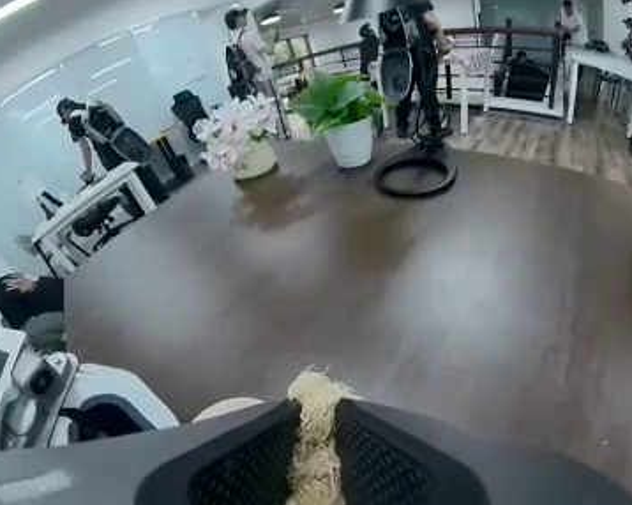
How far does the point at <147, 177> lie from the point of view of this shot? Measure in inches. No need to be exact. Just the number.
123
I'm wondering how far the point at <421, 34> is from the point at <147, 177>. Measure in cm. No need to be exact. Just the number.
367
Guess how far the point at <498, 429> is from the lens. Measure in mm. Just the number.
152
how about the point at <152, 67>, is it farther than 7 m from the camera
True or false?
False.
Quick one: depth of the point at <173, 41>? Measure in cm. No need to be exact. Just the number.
346
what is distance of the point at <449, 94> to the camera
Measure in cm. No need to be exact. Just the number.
287
